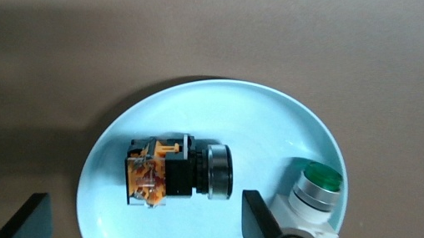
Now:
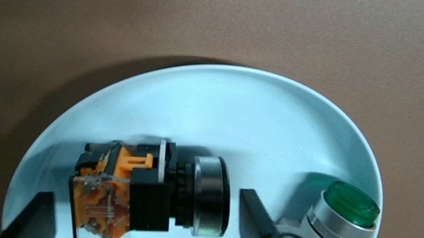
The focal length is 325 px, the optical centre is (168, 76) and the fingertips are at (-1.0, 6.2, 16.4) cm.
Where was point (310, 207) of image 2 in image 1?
[295, 182]
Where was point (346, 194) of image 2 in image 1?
[319, 170]
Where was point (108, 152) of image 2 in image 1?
[147, 144]
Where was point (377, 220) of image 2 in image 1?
[341, 185]
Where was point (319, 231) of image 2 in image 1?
[301, 197]
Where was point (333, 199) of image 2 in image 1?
[310, 174]
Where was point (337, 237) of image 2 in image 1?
[314, 200]
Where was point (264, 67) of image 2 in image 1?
[253, 80]
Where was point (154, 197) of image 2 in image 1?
[181, 170]
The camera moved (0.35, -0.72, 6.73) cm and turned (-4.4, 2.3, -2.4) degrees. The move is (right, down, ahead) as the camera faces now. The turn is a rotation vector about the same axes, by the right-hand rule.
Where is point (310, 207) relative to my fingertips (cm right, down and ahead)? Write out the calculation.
Match in image 1: (295, 182)
Lens distortion: small
Corrected for the turn = (295, 182) rotated by (4.4, -2.3, 2.4) degrees = (274, 158)
Shift in y = 158 − 207 = -49 px
Pixels from centre = 158 − 76 = 82 px
Depth = (focal length × move down − pixels from centre × move ahead) ÷ shift = (325 × (-0.72) − 82 × 6.73) ÷ (-49) = (-234 − 551.86) ÷ (-49) = -785.86 ÷ (-49) = 16.0 cm
Right of the camera = (x − centre x) × depth ÷ focal length = (310 − 168) × 16.0 ÷ 325 = 7.0 cm
Down from the camera = (y − centre y) × depth ÷ focal length = (207 − 76) × 16.0 ÷ 325 = 6.4 cm
From the fingertips = (right, down, depth) − fingertips = (7.0, 6.4, 16.0) − (-1.0, 6.2, 16.4) = (8.0, 0.2, -0.4) cm
Would the fingertips close on that exact spot? no
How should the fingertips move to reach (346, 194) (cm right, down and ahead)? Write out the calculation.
Match in image 1: (319, 170)
Lens distortion: small
Corrected for the turn = (319, 170) rotated by (4.4, -2.3, 2.4) degrees = (297, 148)
Shift in x = 297 − 346 = -49 px
Pixels from centre = 297 − 168 = 129 px
Depth = (focal length × move right − pixels from centre × move ahead) ÷ shift = (325 × 0.35 − 129 × 6.73) ÷ (-49) = (113.75 − 868.17) ÷ (-49) = -754.42 ÷ (-49) = 15.4 cm
Right of the camera ≈ 8.6 cm
Down from the camera ≈ 5.7 cm
From the fingertips = (right, down, depth) − fingertips = (8.6, 5.7, 15.4) − (-1.0, 6.2, 16.4) = (9.6, -0.5, -1.0) cm
Would the fingertips close on that exact spot? no
